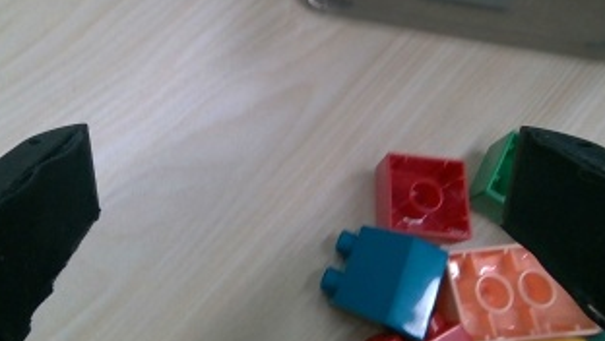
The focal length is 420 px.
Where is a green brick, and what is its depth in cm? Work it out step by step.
Location: (495, 177)
Opposite edges: (484, 215), (500, 139)
Span in the image = sqrt((500 - 484)**2 + (215 - 139)**2) = 78 px
Physical span ~ 3.3 cm
Depth = focal length * physical span / span in the image = 420 * 3.3 / 78 = 17.8 cm
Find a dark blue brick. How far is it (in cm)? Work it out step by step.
Location: (386, 276)
Opposite edges: (369, 318), (403, 236)
Span in the image = sqrt((403 - 369)**2 + (318 - 236)**2) = 89 px
Physical span ~ 3.1 cm
Depth = focal length * physical span / span in the image = 420 * 3.1 / 89 = 14.6 cm
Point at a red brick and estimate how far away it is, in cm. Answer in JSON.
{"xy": [425, 196], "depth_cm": 17.0}
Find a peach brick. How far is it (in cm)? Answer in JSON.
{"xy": [507, 293], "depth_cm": 15.2}
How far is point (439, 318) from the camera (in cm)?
15.1
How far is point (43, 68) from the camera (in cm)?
21.2
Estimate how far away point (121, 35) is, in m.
0.22
